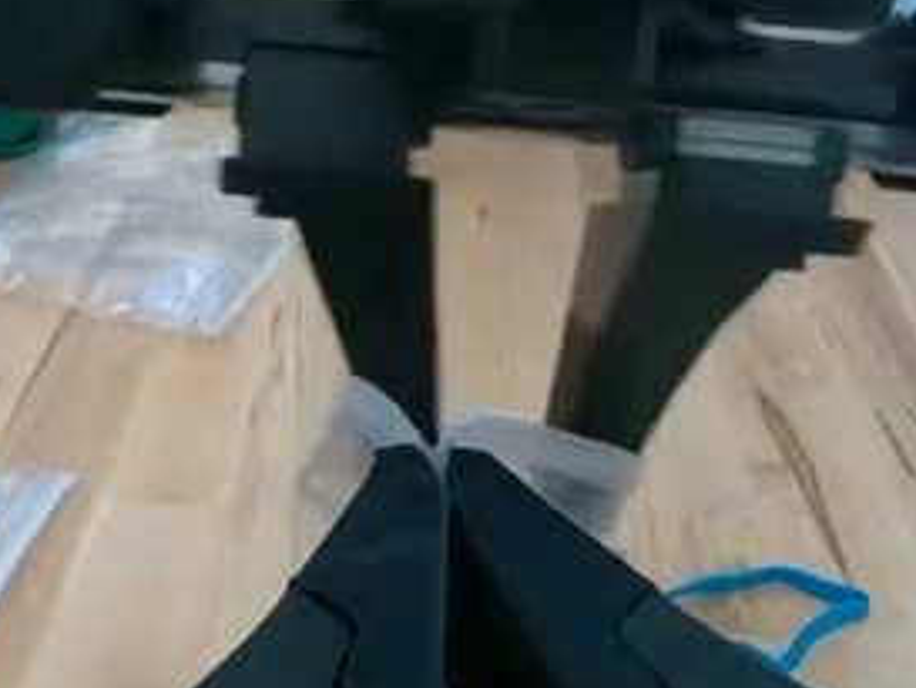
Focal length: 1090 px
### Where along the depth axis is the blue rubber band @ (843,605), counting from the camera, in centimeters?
33.6

